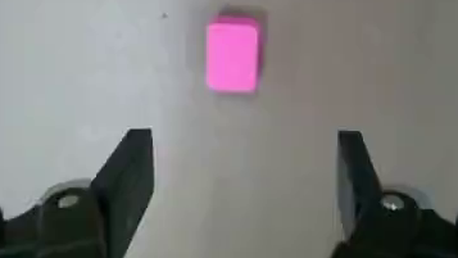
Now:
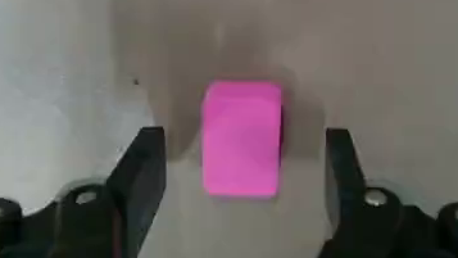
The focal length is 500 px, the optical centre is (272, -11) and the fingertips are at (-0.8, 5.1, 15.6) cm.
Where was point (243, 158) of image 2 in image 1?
[233, 66]
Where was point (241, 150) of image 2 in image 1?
[232, 57]
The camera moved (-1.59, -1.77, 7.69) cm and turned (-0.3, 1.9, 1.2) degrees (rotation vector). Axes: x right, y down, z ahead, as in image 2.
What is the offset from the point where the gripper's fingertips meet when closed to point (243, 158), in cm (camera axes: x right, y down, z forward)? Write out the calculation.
Same point in image 1: (233, 66)
Lens distortion: small
With the camera's turn undone = (233, 66) rotated by (0.3, -1.9, -1.2) degrees = (218, 65)
Disparity in y = 65 − 158 = -93 px
Pixels from centre = 65 − (-11) = 76 px
Depth = (focal length × move down − pixels from centre × move ahead) / disparity = (500 × (-1.77) − 76 × 7.69) / (-93) = (-885 − 584.44) / (-93) = -1469.44 / (-93) = 15.8 cm
Right of the camera = (x − centre x) × depth / focal length = (243 − 272) × 15.8 / 500 = -0.9 cm
Down from the camera = (y − centre y) × depth / focal length = (158 − (-11)) × 15.8 / 500 = 5.3 cm
Offset = (right, down, depth) − fingertips = (-0.9, 5.3, 15.8) − (-0.8, 5.1, 15.6) = (-0.1, 0.2, 0.2) cm
Would the fingertips close on that exact spot? yes
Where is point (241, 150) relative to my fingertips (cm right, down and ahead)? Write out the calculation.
Same point in image 1: (232, 57)
Lens distortion: small
With the camera's turn undone = (232, 57) rotated by (0.3, -1.9, -1.2) degrees = (217, 56)
Disparity in y = 56 − 150 = -94 px
Pixels from centre = 56 − (-11) = 67 px
Depth = (focal length × move down − pixels from centre × move ahead) / disparity = (500 × (-1.77) − 67 × 7.69) / (-94) = (-885 − 515.23) / (-94) = -1400.23 / (-94) = 14.9 cm
Right of the camera = (x − centre x) × depth / focal length = (241 − 272) × 14.9 / 500 = -0.9 cm
Down from the camera = (y − centre y) × depth / focal length = (150 − (-11)) × 14.9 / 500 = 4.8 cm
Offset = (right, down, depth) − fingertips = (-0.9, 4.8, 14.9) − (-0.8, 5.1, 15.6) = (-0.1, -0.3, -0.7) cm
Would the fingertips close on that exact spot? yes
